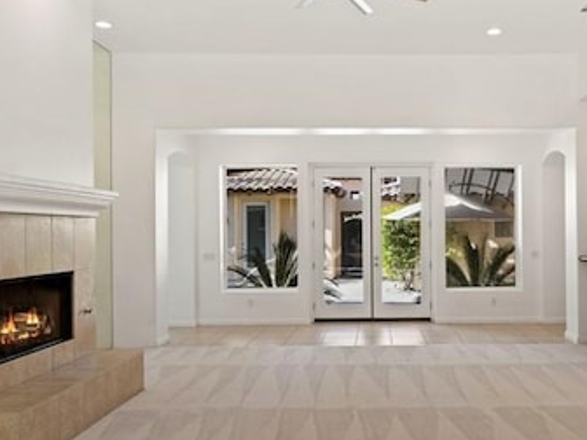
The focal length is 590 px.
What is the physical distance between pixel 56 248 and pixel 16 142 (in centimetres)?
78

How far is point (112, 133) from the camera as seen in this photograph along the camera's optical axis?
666cm

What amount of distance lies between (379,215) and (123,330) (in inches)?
142

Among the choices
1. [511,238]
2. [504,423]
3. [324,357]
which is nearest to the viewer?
[504,423]

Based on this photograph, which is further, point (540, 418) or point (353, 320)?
point (353, 320)

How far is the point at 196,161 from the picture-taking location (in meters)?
8.37

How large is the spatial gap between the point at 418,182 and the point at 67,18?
16.2 feet

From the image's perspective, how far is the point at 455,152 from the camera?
25.9 feet

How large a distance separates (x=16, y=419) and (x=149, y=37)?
3.99 metres

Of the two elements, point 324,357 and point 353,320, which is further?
point 353,320

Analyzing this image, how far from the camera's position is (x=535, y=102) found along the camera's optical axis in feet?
19.9

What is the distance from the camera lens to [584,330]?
5.93 meters

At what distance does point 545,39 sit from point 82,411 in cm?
512

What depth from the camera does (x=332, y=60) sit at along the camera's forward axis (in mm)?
6347

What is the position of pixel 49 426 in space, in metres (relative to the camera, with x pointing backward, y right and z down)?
(-3.43, -1.30, 1.14)

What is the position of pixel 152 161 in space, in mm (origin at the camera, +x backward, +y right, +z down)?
(-6597, -1447, -610)

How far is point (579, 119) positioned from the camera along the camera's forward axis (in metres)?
6.02

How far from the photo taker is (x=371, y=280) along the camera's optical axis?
8.13m

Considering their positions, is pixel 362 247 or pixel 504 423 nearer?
pixel 504 423

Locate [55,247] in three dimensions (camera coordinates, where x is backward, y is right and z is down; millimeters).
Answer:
(-4220, -1552, 188)

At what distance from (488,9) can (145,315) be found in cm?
455

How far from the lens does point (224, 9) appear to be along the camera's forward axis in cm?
523

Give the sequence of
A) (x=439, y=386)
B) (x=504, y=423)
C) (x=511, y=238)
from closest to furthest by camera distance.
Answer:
(x=504, y=423) < (x=439, y=386) < (x=511, y=238)
